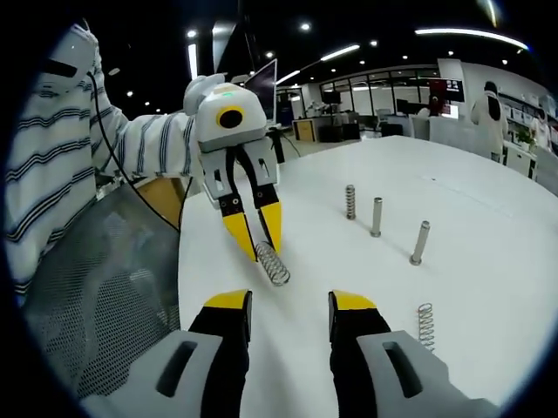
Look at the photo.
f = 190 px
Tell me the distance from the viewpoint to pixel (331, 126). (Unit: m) 4.731
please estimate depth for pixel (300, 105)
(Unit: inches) 227.6
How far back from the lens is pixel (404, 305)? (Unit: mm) 145
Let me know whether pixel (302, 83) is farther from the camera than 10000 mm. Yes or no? No.
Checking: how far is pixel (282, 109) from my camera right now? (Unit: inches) 224.6
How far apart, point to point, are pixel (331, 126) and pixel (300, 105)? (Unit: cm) 189.8
